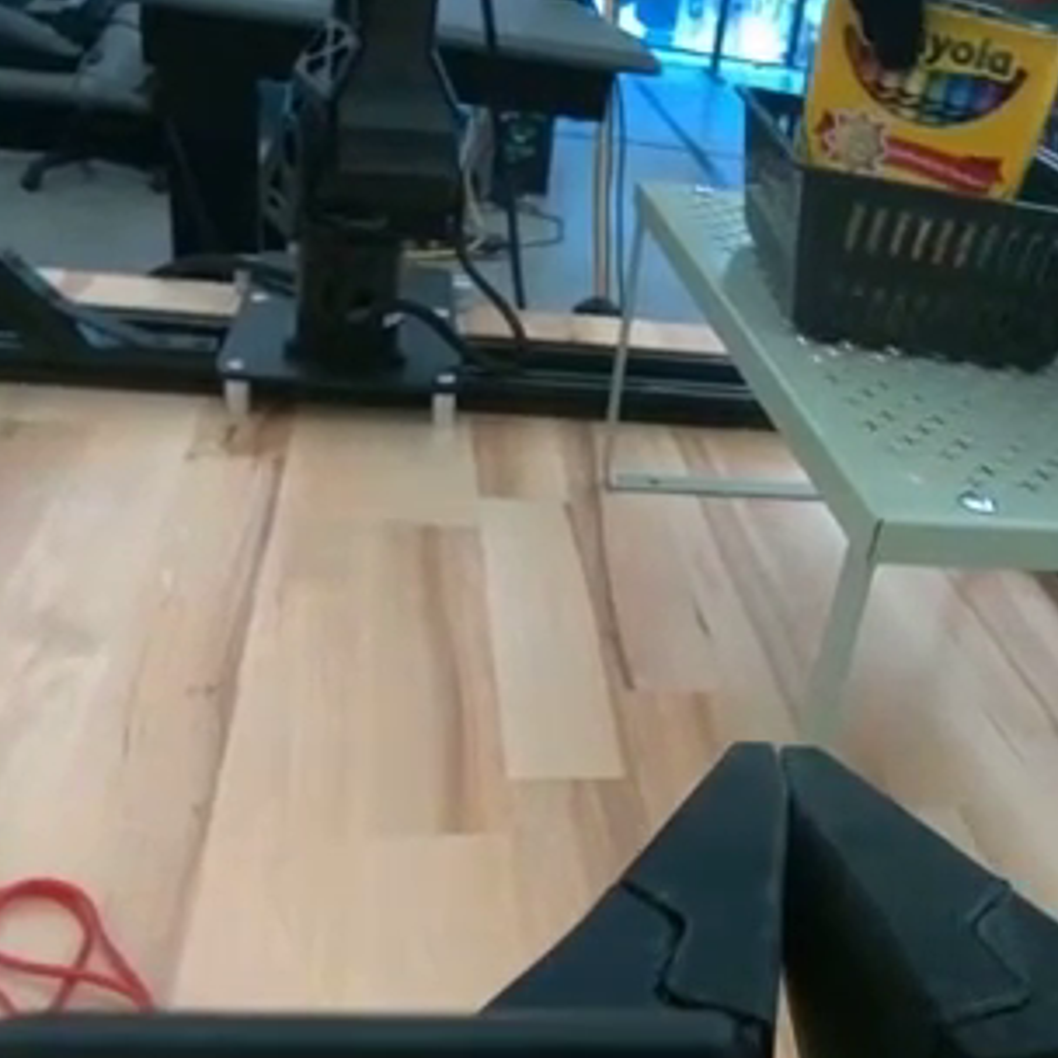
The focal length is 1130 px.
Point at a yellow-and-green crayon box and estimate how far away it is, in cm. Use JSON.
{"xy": [930, 123], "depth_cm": 36.2}
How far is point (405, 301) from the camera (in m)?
0.62
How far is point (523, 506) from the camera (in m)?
0.56
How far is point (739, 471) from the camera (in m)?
0.63
